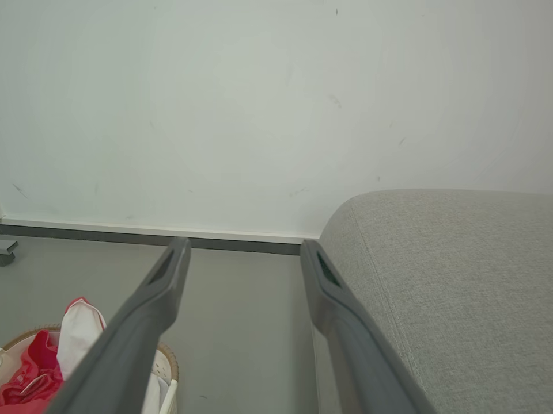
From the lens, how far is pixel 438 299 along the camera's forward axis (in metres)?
0.27

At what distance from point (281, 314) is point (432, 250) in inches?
16.68

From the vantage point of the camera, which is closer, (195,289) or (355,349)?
(355,349)

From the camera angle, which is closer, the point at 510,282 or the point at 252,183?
the point at 510,282

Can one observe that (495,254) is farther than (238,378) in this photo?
No

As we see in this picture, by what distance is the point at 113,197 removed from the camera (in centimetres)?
78.0

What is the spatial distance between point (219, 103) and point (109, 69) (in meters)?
0.26

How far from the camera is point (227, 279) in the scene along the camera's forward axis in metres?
0.75

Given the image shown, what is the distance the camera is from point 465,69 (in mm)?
606

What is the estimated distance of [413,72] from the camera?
2.010 feet

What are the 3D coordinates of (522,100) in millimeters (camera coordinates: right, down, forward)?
(513, -222, 628)

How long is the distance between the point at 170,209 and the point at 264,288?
13.87 inches

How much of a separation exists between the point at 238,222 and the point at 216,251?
4.96 inches

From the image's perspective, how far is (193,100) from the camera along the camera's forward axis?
649mm

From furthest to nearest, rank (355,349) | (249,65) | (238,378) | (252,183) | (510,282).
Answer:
(252,183)
(249,65)
(238,378)
(510,282)
(355,349)

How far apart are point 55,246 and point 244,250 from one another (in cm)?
60.9

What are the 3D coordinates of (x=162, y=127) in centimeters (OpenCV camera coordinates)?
(-28.0, -19.5, 68.0)

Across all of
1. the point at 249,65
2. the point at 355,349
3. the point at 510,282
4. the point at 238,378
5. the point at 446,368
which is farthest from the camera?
the point at 249,65

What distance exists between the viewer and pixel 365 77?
2.035 feet

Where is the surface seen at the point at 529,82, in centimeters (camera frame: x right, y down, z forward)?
(51.4, -25.4, 61.1)

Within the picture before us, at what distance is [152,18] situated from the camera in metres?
0.57

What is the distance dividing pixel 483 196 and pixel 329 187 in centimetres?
35.5

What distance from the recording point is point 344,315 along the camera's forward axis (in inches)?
3.02
